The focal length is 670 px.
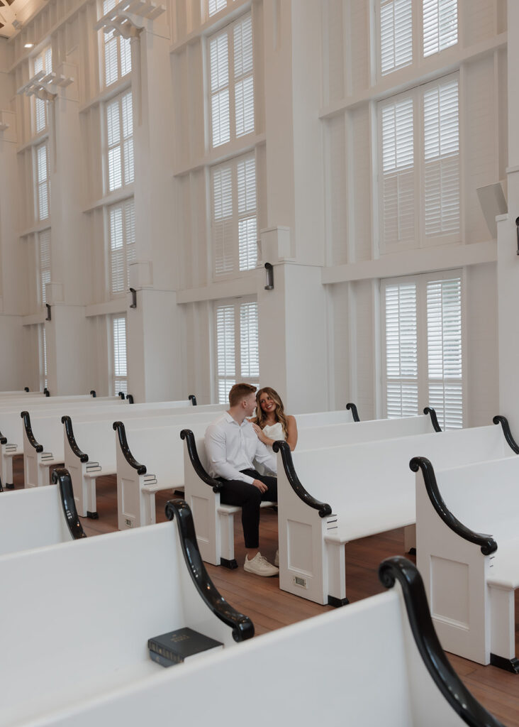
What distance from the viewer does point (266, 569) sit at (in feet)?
16.6

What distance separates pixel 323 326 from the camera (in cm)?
879

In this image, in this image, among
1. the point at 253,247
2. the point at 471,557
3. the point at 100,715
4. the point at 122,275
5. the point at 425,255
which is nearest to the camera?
the point at 100,715

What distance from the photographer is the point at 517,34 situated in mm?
5875

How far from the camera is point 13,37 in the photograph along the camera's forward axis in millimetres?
17047

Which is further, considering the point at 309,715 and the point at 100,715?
the point at 309,715

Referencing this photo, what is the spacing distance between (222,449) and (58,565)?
3.03 metres

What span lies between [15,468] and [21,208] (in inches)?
352

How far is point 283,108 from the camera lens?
8.57 metres

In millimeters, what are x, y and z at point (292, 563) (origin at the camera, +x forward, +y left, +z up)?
(4707, -231, -1400)

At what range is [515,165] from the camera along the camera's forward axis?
19.1 ft

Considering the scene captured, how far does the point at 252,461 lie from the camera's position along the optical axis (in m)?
5.90

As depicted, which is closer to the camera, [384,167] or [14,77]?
[384,167]

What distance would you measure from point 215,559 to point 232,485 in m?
0.60

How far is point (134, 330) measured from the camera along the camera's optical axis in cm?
1141

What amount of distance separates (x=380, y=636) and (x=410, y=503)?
330cm

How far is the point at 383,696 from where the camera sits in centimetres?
189

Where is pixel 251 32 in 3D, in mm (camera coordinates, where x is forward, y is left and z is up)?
(9906, 120, 4882)

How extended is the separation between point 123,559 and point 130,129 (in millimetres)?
11695

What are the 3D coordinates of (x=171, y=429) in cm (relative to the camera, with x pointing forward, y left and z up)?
(694, 91, -68)

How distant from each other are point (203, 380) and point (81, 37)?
26.7 ft

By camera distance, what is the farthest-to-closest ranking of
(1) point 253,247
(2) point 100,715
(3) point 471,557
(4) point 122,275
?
1. (4) point 122,275
2. (1) point 253,247
3. (3) point 471,557
4. (2) point 100,715

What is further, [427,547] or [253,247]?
[253,247]
